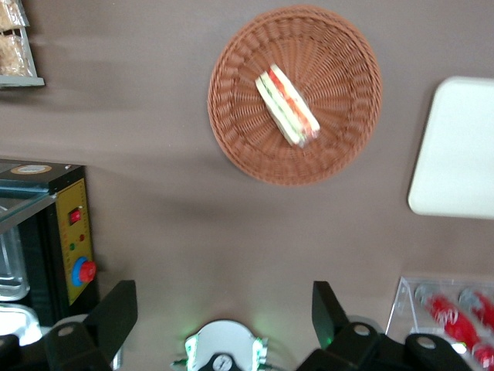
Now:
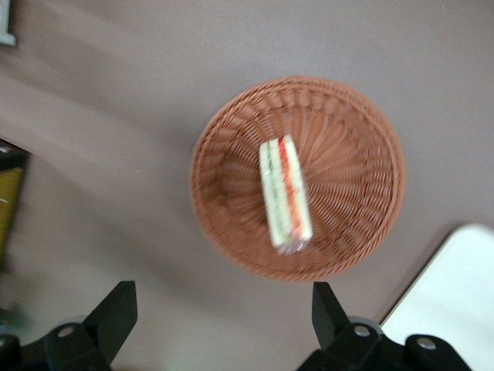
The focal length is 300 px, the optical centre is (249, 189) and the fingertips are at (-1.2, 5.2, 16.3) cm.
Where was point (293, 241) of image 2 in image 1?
[307, 135]
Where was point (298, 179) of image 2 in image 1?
[294, 92]
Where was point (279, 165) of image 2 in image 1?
[275, 88]
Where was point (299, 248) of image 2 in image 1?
[314, 138]
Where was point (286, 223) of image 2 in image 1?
[297, 124]
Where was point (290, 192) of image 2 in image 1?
[291, 102]
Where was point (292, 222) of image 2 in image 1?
[301, 121]
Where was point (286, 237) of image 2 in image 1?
[300, 133]
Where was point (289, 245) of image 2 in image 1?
[305, 139]
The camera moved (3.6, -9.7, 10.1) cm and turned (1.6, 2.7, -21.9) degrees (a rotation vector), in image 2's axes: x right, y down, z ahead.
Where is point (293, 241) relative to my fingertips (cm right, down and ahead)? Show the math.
In image 1: (307, 135)
Lens distortion: small
Without the rotation = (307, 135) rotated by (-1.6, -2.7, 21.9) degrees = (307, 166)
Disparity in y = 166 - 241 = -75 px
Pixels from centre = 166 - 189 = -23 px
Depth = (focal length * move down - pixels from centre * move ahead) / disparity = (300 * (-9.7) - (-23) * 10.1) / (-75) = (-2910 - (-232.3)) / (-75) = -2677.7 / (-75) = 35.7 cm
Right of the camera = (x - centre x) * depth / focal length = (293 - 249) * 35.7 / 300 = 5.2 cm
Down from the camera = (y - centre y) * depth / focal length = (241 - 189) * 35.7 / 300 = 6.2 cm
From the fingertips = (right, down, depth) - fingertips = (5.2, 6.2, 35.7) - (-1.2, 5.2, 16.3) = (6.4, 1.0, 19.4) cm
If I closed now, would that point be between the fingertips? no
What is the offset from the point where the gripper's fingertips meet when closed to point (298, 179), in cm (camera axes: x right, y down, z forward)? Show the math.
In image 1: (294, 92)
Lens distortion: small
Without the rotation = (294, 92) rotated by (-1.6, -2.7, 21.9) degrees = (310, 122)
Disparity in y = 122 - 179 = -57 px
Pixels from centre = 122 - 189 = -67 px
Depth = (focal length * move down - pixels from centre * move ahead) / disparity = (300 * (-9.7) - (-67) * 10.1) / (-57) = (-2910 - (-676.7)) / (-57) = -2233.3 / (-57) = 39.2 cm
Right of the camera = (x - centre x) * depth / focal length = (298 - 249) * 39.2 / 300 = 6.4 cm
Down from the camera = (y - centre y) * depth / focal length = (179 - 189) * 39.2 / 300 = -1.3 cm
From the fingertips = (right, down, depth) - fingertips = (6.4, -1.3, 39.2) - (-1.2, 5.2, 16.3) = (7.6, -6.5, 22.9) cm
If I closed now, would that point be between the fingertips? no
